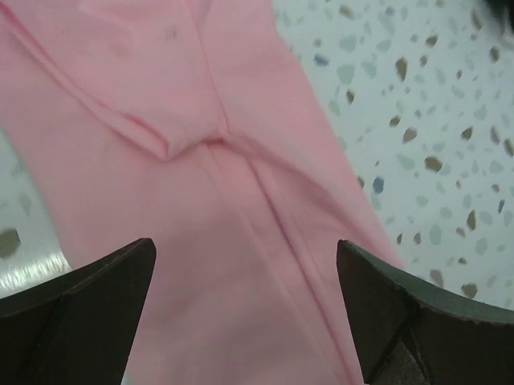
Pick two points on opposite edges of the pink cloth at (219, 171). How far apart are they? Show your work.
True span: about 22.8 cm
Edges: (63, 250), (325, 119)
Span in the image = sqrt((325 - 63)^2 + (250 - 119)^2) = 293 px
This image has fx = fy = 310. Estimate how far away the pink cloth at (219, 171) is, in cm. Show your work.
Distance = focal length * true span / span in the image = 310 * 22.8 / 293 = 24.1 cm
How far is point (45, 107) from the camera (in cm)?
21.6
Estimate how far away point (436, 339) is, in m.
0.07
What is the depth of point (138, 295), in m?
0.13
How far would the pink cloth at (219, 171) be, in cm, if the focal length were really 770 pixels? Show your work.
Distance = focal length * true span / span in the image = 770 * 22.8 / 293 = 59.9 cm
